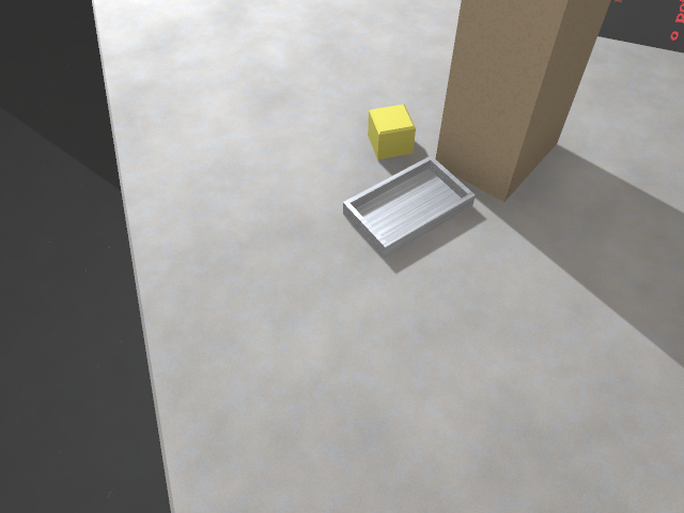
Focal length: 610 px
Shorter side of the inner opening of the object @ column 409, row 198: 37 millimeters
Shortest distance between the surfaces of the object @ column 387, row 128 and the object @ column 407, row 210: 16 millimeters
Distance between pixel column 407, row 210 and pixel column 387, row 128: 56 millimeters
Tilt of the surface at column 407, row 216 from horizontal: 0 degrees
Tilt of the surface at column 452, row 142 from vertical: 0 degrees
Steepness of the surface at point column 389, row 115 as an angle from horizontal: 0 degrees
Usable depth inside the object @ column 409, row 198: 8 millimeters
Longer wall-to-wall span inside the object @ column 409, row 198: 65 millimeters
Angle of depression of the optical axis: 54 degrees
